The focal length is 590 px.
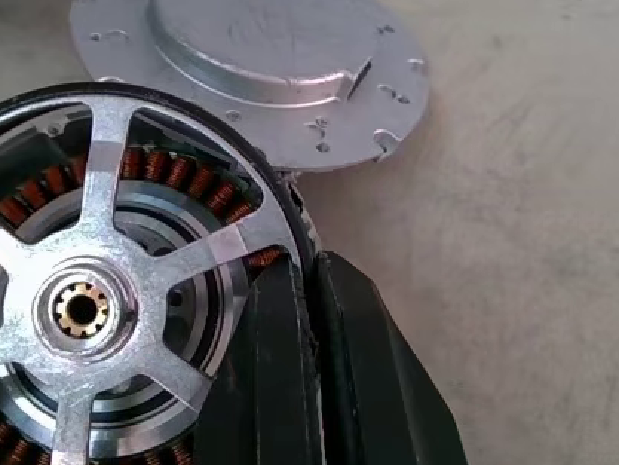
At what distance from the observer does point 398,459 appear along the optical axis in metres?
0.064

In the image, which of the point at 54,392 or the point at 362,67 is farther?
the point at 362,67

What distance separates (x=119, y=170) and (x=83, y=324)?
2.5 cm

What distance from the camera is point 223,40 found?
13.8cm

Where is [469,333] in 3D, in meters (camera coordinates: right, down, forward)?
(0.038, 0.024, 0.150)

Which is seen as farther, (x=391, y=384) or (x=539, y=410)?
(x=539, y=410)

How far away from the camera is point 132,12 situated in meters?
0.140

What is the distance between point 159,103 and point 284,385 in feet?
0.173

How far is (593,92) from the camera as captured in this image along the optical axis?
0.175 meters

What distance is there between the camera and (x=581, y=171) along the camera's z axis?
0.544 ft

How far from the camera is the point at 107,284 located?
0.293 feet

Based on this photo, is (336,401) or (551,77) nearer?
(336,401)

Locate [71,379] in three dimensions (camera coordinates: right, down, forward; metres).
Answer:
(-0.036, 0.022, 0.088)

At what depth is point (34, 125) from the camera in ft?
0.313

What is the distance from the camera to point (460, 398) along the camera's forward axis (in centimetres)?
14.4

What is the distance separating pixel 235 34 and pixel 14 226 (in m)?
0.072
